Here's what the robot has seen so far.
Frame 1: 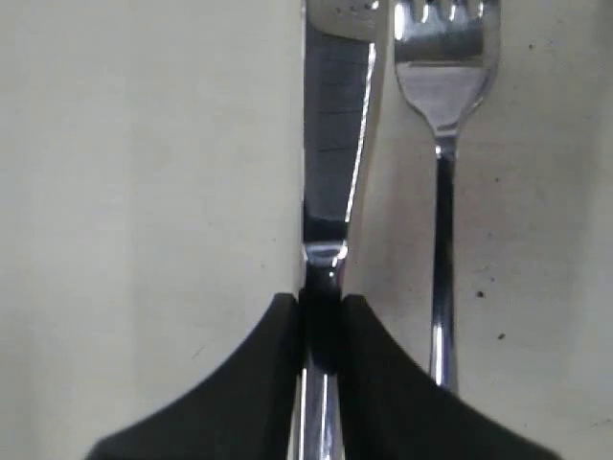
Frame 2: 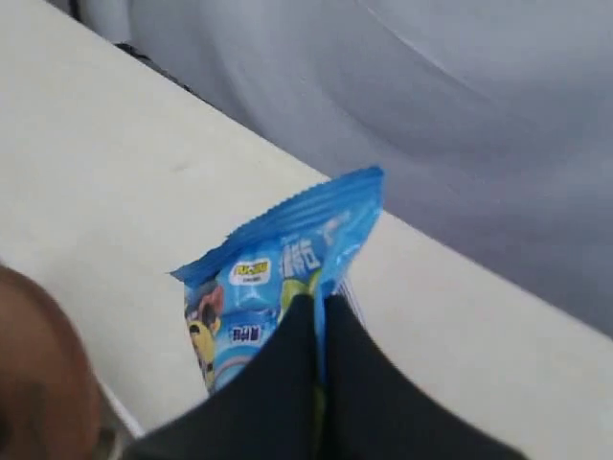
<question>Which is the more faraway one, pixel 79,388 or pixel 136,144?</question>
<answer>Pixel 136,144 is more distant.</answer>
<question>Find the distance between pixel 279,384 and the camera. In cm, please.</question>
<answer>7.5 centimeters or so.</answer>
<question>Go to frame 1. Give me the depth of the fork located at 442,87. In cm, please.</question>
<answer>12.1 centimeters from the camera.</answer>
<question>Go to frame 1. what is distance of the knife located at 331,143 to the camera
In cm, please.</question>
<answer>About 10.0 centimeters from the camera.</answer>
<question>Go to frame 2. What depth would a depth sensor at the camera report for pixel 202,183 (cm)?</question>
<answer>Around 42.5 centimeters.</answer>
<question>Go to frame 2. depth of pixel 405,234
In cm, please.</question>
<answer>43.6 centimeters, roughly.</answer>
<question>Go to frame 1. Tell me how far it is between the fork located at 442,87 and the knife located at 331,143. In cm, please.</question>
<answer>About 4.0 centimeters, straight-line.</answer>
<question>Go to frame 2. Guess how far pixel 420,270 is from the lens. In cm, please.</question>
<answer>42.1 centimeters from the camera.</answer>
